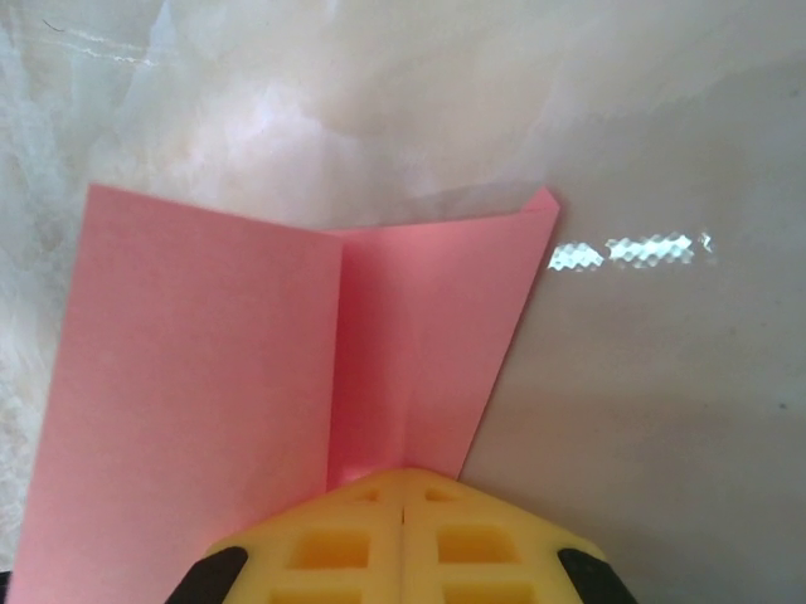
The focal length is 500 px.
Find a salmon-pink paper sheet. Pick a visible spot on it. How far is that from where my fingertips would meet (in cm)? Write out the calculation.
Where the fingertips would meet: at (406, 494), depth ~ 9.3 cm
Salmon-pink paper sheet: at (210, 397), depth ~ 6.7 cm
Ahead = object depth - fingertip depth = 6.7 - 9.3 = -2.6 cm
Right of the fingertips ~ -2.7 cm
Down from the fingertips ~ -2.3 cm
Total distance = sqrt(ahead**2 + right**2 + down**2) = sqrt((-2.6)**2 + (-2.7)**2 + (-2.3)**2) = 4.4 cm
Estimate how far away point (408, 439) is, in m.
0.086
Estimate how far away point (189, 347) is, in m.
0.065
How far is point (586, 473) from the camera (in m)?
0.073
